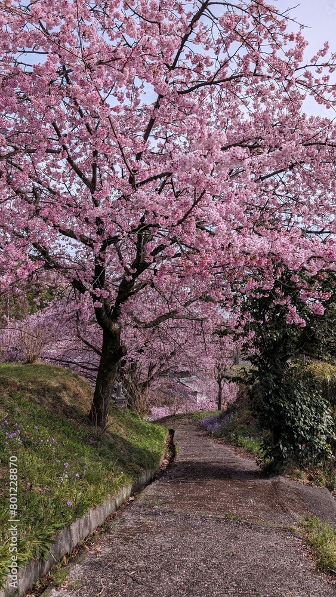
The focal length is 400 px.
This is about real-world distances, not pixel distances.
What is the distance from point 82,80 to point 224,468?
7.76m

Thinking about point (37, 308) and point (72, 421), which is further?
point (37, 308)

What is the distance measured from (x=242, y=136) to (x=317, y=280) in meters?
3.04

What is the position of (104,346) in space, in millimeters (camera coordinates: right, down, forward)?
(-1258, 956, 7957)

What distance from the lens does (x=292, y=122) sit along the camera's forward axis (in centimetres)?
684

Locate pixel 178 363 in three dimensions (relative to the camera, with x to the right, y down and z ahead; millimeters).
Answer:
(482, 2904, 17938)

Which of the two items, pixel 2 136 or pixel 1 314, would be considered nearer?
pixel 2 136

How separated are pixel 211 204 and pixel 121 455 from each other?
16.3 feet

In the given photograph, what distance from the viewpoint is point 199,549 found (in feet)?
13.8

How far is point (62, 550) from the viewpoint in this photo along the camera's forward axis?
3840 mm

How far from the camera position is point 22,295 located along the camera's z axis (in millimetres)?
10953

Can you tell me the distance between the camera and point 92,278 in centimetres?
751

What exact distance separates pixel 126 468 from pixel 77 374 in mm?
3287

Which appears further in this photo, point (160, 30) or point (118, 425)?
point (118, 425)

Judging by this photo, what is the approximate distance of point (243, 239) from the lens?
226 inches

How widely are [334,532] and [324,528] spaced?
0.40ft

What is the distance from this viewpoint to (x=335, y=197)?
800 cm

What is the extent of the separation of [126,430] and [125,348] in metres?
2.71

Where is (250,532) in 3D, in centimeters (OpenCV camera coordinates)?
(101, 285, 488)

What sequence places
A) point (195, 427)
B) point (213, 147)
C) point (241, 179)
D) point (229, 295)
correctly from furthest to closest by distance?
1. point (195, 427)
2. point (229, 295)
3. point (241, 179)
4. point (213, 147)

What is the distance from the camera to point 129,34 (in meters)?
5.28

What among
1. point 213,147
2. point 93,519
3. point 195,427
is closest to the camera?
point 213,147

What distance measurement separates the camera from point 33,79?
5.34 metres
